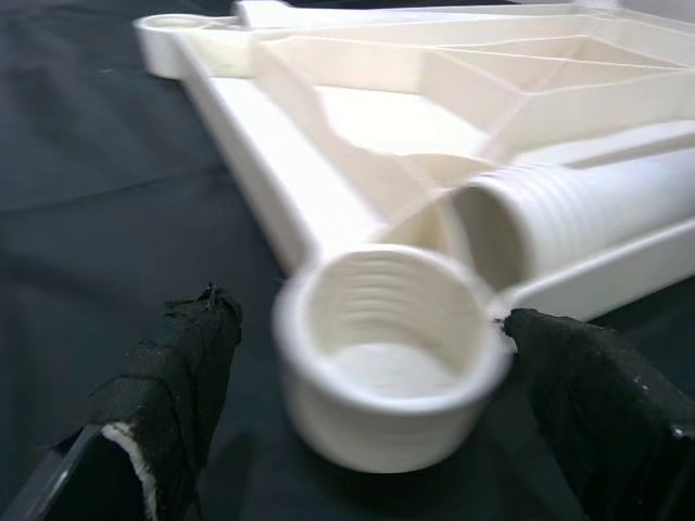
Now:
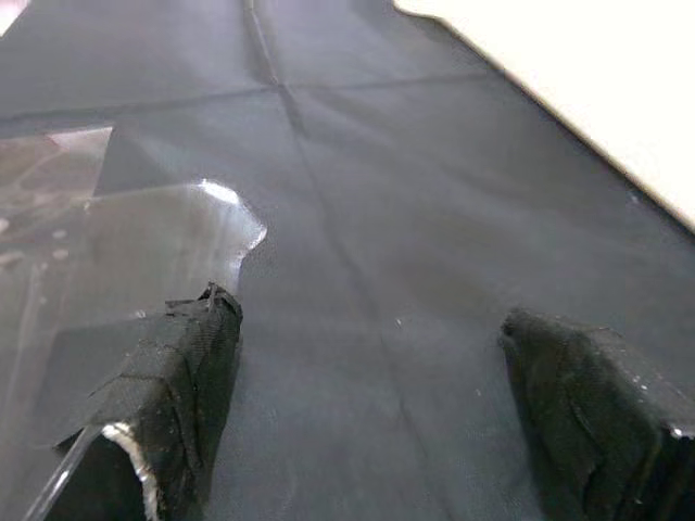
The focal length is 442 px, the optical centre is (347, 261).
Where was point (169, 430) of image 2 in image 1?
on the gripper
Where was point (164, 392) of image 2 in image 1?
on the gripper
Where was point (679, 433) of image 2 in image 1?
on the gripper
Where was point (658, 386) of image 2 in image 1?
on the gripper
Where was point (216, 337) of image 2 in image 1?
on the gripper
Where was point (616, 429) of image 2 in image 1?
on the gripper
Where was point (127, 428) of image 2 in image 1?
on the gripper
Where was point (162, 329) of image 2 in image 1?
on the gripper
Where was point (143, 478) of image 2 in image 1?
on the gripper
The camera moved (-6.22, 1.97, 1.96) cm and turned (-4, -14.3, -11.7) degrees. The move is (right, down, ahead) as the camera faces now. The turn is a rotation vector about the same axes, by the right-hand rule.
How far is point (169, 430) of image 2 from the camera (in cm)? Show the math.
Same point in image 1: it moves with the camera, so can't triangulate
Depth by eye ≈ 6.5 cm
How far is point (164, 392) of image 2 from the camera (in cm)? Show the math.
Same point in image 1: it moves with the camera, so can't triangulate
Depth by eye ≈ 6.4 cm
